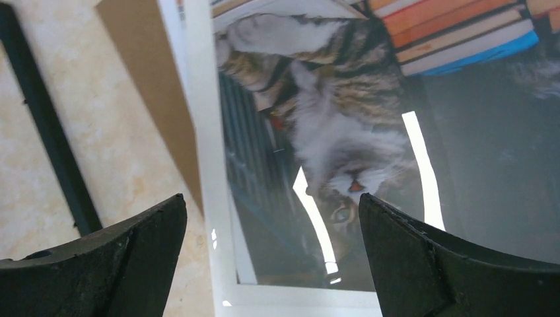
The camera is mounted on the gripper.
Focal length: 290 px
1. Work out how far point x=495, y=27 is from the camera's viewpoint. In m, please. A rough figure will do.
0.19 m
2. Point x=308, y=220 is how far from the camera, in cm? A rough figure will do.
24 cm
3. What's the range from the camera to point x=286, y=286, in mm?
249 mm
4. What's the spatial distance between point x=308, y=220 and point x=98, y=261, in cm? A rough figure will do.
18 cm
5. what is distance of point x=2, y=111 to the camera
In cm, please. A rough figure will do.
30 cm
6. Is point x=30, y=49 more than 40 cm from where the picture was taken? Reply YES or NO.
NO
